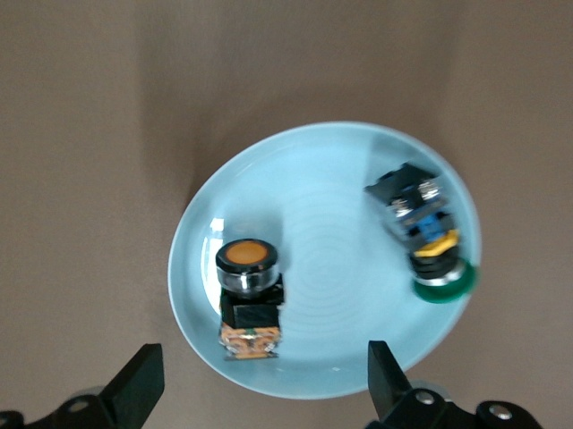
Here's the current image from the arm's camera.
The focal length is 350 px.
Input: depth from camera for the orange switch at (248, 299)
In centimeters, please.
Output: 19.3 centimeters
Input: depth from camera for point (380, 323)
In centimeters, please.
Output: 24.4 centimeters
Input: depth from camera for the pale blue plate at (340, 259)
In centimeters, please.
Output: 22.1 centimeters
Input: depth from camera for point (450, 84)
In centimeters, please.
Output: 19.0 centimeters
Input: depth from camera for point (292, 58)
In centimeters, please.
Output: 17.6 centimeters
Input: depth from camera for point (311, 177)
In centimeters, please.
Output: 19.8 centimeters
